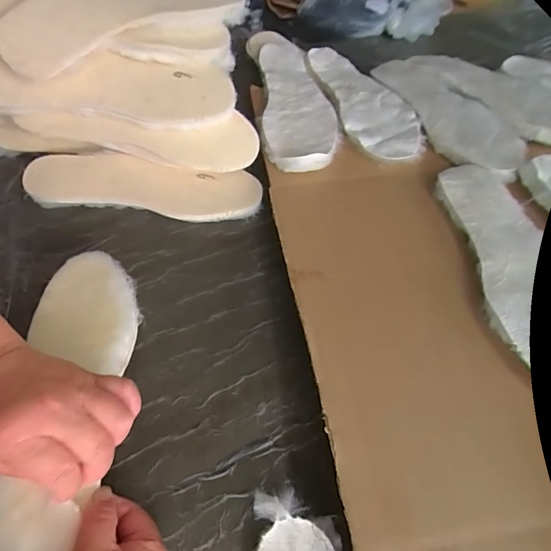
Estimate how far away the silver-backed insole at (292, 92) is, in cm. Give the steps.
Edge pixels: (274, 31), (298, 172)
True size ~ 20.2 cm
Size in pixels = sqrt((298 - 274)**2 + (172 - 31)**2) = 143 px
Focal length ~ 380 px
Distance from the camera = focal length * true size / size in pixels = 380 * 20.2 / 143 = 53.7 cm
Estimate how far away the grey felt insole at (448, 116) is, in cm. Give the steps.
Edge pixels: (411, 57), (513, 176)
True size ~ 21.5 cm
Size in pixels = sqrt((513 - 411)**2 + (176 - 57)**2) = 157 px
Distance from the camera = focal length * true size / size in pixels = 380 * 21.5 / 157 = 52.0 cm
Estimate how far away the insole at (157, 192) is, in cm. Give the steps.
Edge pixels: (22, 173), (261, 199)
True size ~ 29.2 cm
Size in pixels = sqrt((261 - 22)**2 + (199 - 173)**2) = 240 px
Distance from the camera = focal length * true size / size in pixels = 380 * 29.2 / 240 = 46.2 cm
